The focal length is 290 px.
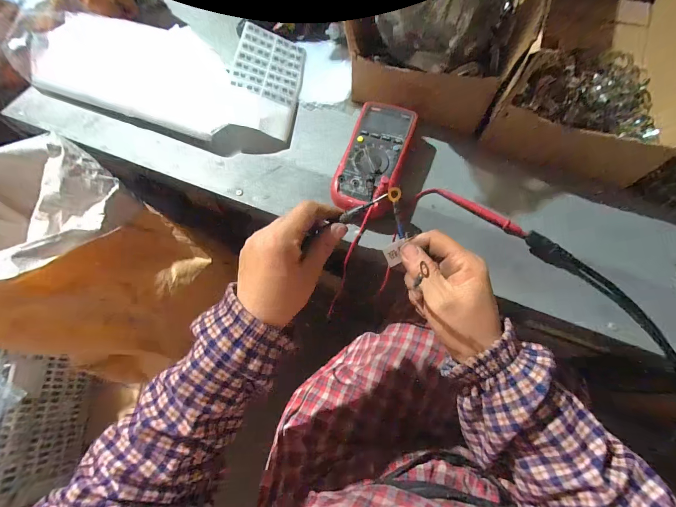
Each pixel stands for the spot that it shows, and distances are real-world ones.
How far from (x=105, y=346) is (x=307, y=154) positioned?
47.8cm

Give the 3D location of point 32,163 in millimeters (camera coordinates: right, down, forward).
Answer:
(-489, -144, 465)

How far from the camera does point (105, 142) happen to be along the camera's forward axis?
0.445 meters

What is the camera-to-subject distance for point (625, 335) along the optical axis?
33.3 cm

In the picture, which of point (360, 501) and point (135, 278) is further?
point (135, 278)

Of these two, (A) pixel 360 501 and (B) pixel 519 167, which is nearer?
(A) pixel 360 501

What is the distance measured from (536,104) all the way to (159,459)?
60.5 centimetres

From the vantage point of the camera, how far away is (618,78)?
0.451m

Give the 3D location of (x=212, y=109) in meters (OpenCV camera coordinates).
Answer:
(-0.190, -0.218, 0.441)

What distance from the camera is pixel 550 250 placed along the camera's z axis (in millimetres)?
362

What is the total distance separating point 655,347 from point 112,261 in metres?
0.729

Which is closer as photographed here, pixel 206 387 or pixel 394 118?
pixel 206 387

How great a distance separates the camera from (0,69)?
1.631ft

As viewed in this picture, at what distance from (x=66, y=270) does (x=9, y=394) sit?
0.594 m

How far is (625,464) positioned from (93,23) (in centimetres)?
87.3

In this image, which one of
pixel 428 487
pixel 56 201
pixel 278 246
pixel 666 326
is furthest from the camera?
pixel 56 201

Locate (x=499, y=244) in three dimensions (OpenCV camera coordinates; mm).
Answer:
(212, -11, 383)

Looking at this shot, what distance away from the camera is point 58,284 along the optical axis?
404 millimetres

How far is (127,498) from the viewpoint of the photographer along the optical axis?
227 mm

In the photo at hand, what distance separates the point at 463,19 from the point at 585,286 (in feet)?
1.165

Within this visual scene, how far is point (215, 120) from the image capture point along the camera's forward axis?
0.433 m

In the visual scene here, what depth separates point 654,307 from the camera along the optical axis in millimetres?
375

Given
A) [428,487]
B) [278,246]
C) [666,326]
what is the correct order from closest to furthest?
[278,246] → [428,487] → [666,326]
